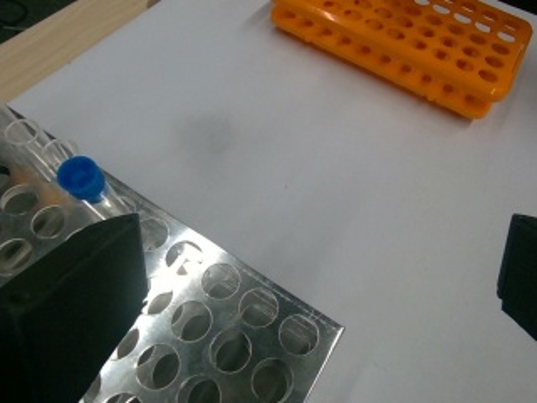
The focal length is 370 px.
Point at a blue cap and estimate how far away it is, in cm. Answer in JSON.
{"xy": [79, 175], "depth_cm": 15.1}
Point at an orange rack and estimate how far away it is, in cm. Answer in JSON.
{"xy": [445, 46], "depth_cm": 33.3}
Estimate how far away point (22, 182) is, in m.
0.200
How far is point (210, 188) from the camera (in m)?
0.293
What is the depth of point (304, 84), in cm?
35.8
